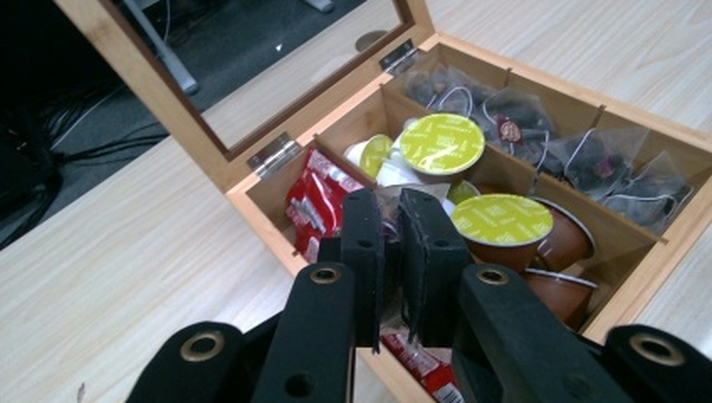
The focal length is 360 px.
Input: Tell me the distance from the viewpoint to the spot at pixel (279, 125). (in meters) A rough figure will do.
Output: It's roughly 0.27 m from the lens.
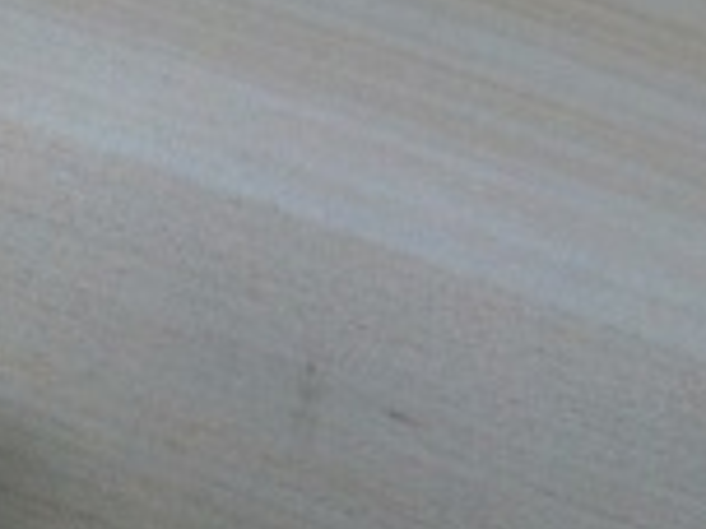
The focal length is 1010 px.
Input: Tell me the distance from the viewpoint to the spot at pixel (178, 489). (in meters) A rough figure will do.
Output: It's roughly 0.10 m from the lens.
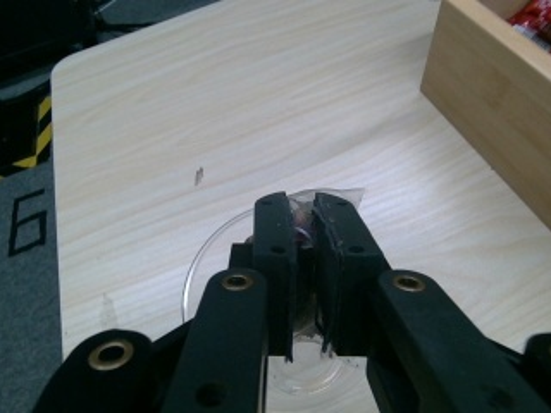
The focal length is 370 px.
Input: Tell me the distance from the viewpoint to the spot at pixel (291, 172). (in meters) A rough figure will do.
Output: It's roughly 0.27 m from the lens.
